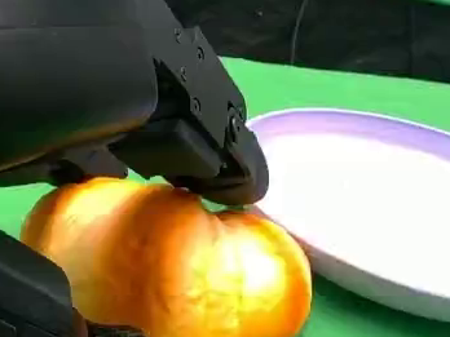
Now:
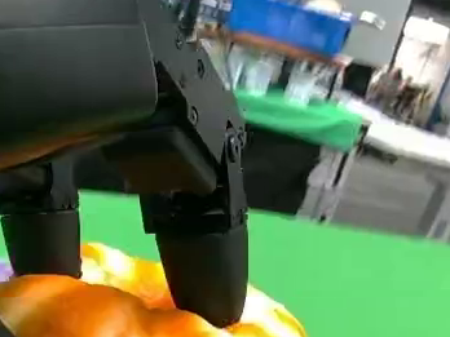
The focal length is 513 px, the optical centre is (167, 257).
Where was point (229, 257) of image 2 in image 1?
moved
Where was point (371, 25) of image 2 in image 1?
out of view
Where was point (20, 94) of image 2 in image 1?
on the gripper
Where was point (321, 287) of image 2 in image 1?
out of view
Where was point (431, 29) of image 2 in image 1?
out of view
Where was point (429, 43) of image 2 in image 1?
out of view
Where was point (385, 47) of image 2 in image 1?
out of view
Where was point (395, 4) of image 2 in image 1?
out of view
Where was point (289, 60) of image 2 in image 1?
out of view
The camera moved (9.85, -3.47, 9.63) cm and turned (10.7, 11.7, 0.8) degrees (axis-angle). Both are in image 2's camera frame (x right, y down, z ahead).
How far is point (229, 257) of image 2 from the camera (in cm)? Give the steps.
Same point in image 1: it moved, so can't triangulate
Depth ≈ 13.5 cm
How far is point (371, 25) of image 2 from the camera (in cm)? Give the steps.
Same point in image 1: out of view, so can't triangulate
Depth ≈ 103.2 cm
